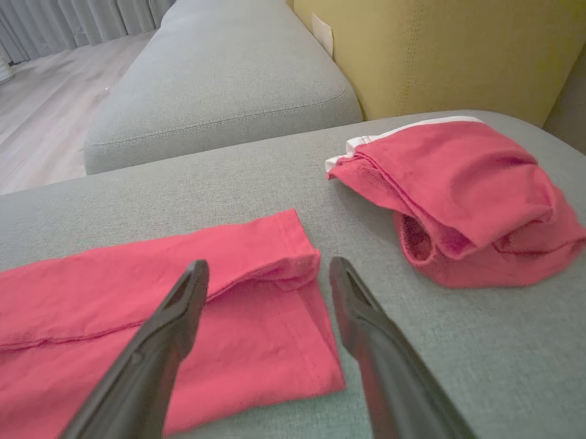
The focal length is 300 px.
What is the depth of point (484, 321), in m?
0.19
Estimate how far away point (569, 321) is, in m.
0.18
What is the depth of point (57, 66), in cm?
261.5
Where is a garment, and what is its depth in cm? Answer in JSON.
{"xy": [490, 229], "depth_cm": 16.8}
